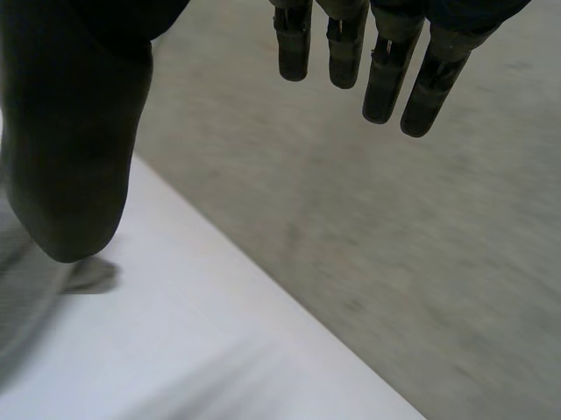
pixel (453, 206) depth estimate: 23.2 inches
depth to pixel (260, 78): 29.7 inches
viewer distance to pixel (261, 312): 23.6 inches
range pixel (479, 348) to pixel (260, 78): 26.2 inches
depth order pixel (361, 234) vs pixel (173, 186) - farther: pixel (173, 186)
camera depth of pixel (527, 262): 21.4 inches
